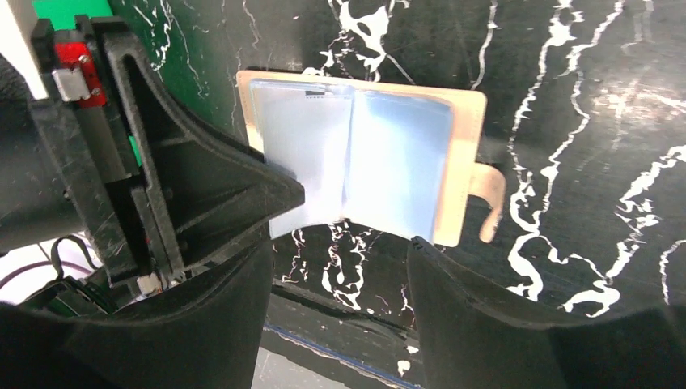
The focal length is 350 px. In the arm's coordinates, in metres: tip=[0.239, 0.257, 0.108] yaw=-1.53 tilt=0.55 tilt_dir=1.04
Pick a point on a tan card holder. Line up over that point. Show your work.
Tan card holder: pixel (475, 178)
Going straight down, the gripper lands at: (402, 160)
Offset right in the picture: about 0.043 m
Offset up in the picture: about -0.007 m
Picture right, in the arm's axes = (cos(yaw), sin(yaw)) = (cos(-1.53), sin(-1.53)) = (0.041, -0.999)
Picture up, in the arm's axes = (-sin(yaw), cos(yaw)) = (0.999, 0.041)
Move = offset right * picture right + offset up * picture up = 0.043 * (0.041, -0.999) + (-0.007) * (0.999, 0.041) = (-0.005, -0.043) m
Target = tip + move = (0.239, 0.257) + (-0.005, -0.043) = (0.234, 0.214) m
Distance to move = sqrt((-0.005)^2 + (-0.043)^2) = 0.043 m
Lined up before moving (within 0.02 m)? 0.043 >= 0.02, so no
